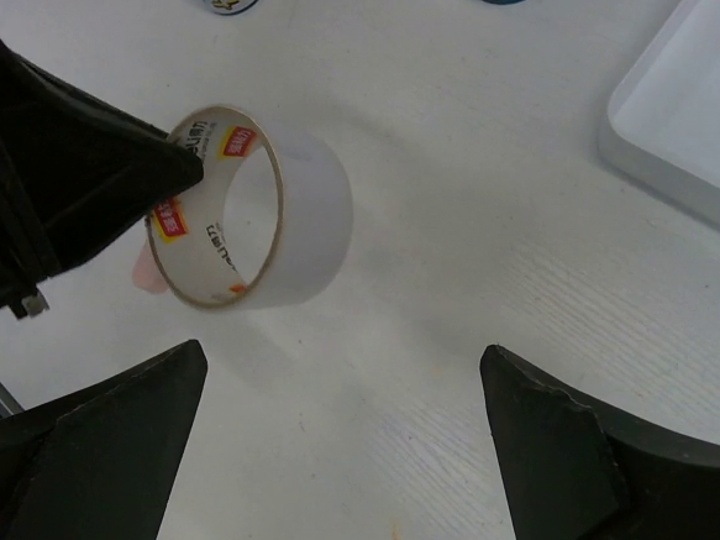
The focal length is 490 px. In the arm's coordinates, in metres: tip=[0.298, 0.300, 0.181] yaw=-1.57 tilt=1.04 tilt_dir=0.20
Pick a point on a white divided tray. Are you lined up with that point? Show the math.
White divided tray: pixel (678, 129)
Where the gripper would land, going straight down: (436, 359)
Gap right in the picture ≈ 0.138 m
Gap up in the picture ≈ 0.126 m
Picture right, in the arm's axes = (cos(yaw), sin(yaw)) = (cos(-1.57), sin(-1.57)) = (0.001, -1.000)
Picture up, in the arm's axes = (-sin(yaw), cos(yaw)) = (1.000, 0.001)
Move = gap right × picture right + gap up × picture up = 0.138 × (0.001, -1.000) + 0.126 × (1.000, 0.001) = (0.126, -0.138) m
Target = tip + move = (0.298, 0.300) + (0.126, -0.138) = (0.424, 0.162) m
Length of the move = √(0.126² + (-0.138)²) = 0.187 m
Lined up (within 0.02 m)? 0.187 ≥ 0.02, so no
